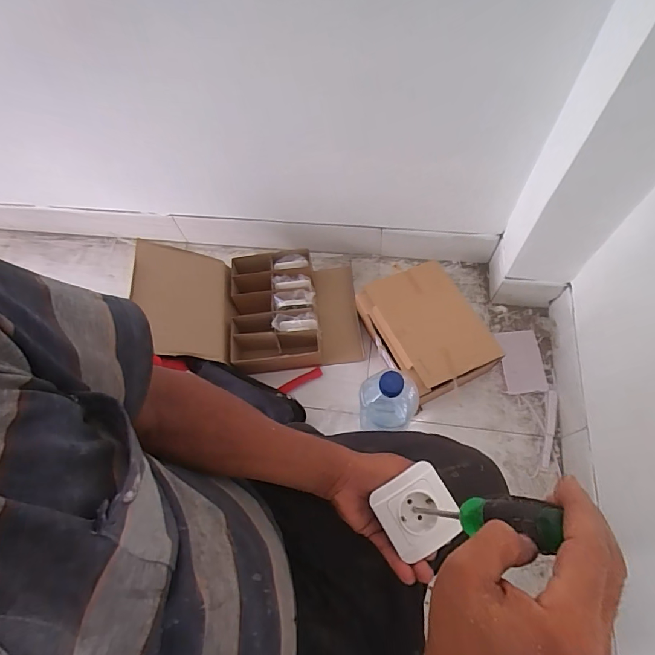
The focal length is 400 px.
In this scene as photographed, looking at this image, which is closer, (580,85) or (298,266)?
(580,85)

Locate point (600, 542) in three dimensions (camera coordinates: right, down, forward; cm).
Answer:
(14.4, 11.4, 21.2)

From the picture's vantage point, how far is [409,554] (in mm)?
418

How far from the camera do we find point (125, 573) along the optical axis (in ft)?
0.72

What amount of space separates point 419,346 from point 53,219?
97.8 cm

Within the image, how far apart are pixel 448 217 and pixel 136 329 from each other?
2.349ft

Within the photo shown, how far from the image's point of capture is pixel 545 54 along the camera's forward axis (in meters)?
0.54

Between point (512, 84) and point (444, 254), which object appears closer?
point (512, 84)

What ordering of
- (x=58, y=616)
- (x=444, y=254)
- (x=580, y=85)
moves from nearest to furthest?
(x=58, y=616)
(x=580, y=85)
(x=444, y=254)

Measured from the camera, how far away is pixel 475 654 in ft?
0.65

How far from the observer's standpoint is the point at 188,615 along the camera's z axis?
10.05 inches

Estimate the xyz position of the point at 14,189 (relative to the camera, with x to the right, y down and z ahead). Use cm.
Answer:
(-73.0, -32.2, 93.5)

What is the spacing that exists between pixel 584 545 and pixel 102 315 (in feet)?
1.14

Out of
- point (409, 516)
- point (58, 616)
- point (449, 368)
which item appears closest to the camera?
point (58, 616)

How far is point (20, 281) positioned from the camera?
259 mm

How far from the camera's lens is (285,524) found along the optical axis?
0.49 m

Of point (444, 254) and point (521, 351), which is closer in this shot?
point (521, 351)

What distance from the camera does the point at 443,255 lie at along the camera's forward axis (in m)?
0.97

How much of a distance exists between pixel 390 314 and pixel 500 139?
359mm

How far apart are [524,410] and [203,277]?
0.72 m

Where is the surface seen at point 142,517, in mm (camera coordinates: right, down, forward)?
(-111, 114, 241)

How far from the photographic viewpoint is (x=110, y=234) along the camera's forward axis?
107.8 centimetres

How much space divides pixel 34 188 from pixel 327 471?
972mm
